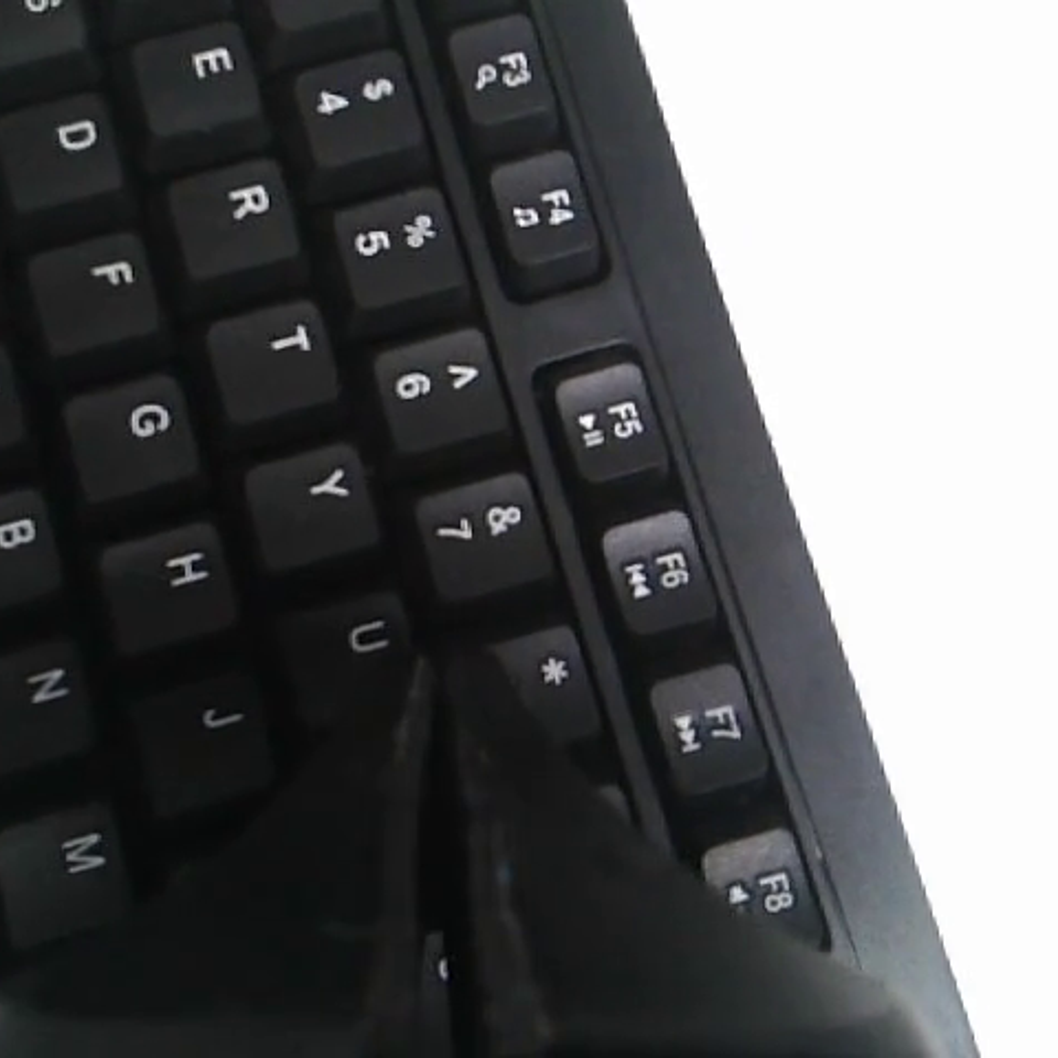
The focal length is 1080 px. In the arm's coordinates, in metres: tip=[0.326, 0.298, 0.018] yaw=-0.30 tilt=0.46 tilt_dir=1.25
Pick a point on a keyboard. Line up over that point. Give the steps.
Keyboard: at (208, 362)
Where the gripper would land: (435, 779)
Gap right in the image ≈ -0.029 m
Gap up in the image ≈ 0.050 m
Image right, in the arm's axes = (cos(yaw), sin(yaw)) = (cos(-0.30), sin(-0.30)) = (0.955, -0.296)
Image up, in the arm's axes = (-sin(yaw), cos(yaw)) = (0.296, 0.955)
Move = gap right × image right + gap up × image up = -0.029 × (0.955, -0.296) + 0.050 × (0.296, 0.955) = (-0.013, 0.056) m
New position = tip + move = (0.326, 0.298) + (-0.013, 0.056) = (0.313, 0.354) m
Distance to move = √((-0.013)² + 0.056²) = 0.057 m
Lined up before the move (within 0.02 m)? 0.057 ≥ 0.02, so no
